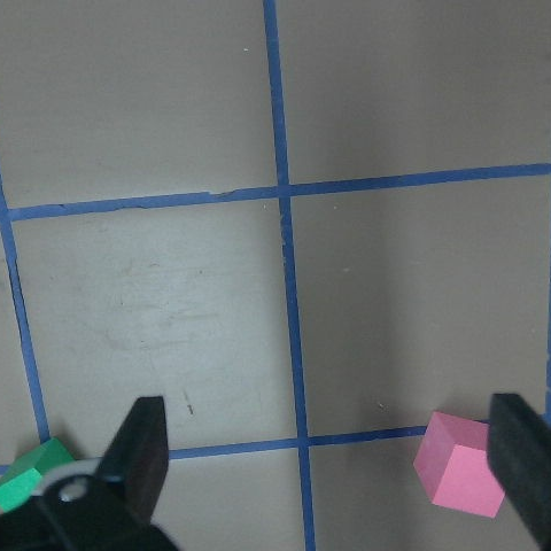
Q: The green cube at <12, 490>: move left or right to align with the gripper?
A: right
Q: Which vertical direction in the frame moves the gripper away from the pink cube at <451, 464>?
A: up
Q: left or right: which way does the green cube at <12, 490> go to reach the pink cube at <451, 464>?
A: right
